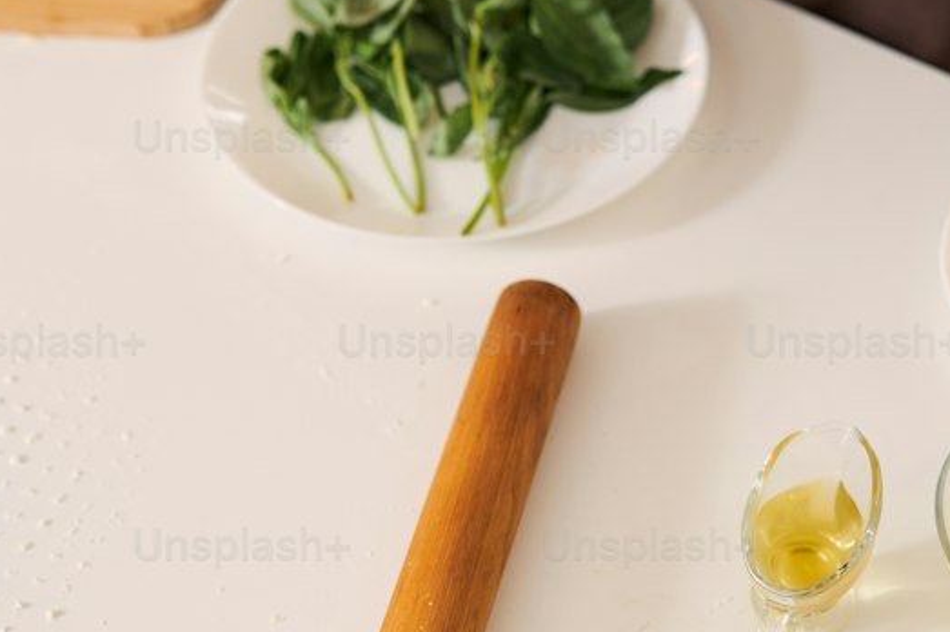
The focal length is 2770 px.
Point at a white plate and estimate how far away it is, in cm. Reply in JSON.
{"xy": [456, 189], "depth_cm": 123.1}
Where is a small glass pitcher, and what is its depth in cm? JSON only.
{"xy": [809, 533], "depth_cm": 104.6}
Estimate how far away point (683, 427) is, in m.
1.121
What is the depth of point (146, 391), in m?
1.141
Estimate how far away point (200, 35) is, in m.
1.324
